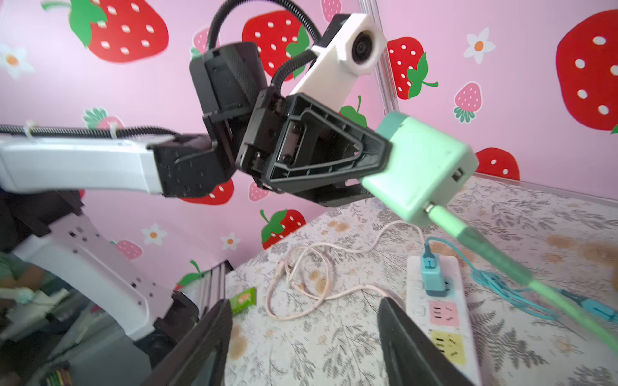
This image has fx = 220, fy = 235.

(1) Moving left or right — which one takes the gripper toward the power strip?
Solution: Right
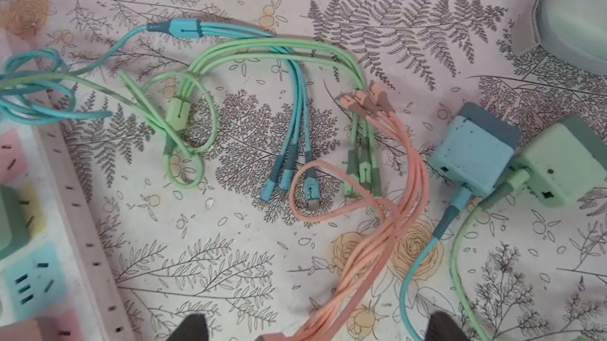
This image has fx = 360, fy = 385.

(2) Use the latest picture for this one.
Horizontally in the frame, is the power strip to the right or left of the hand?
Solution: Left
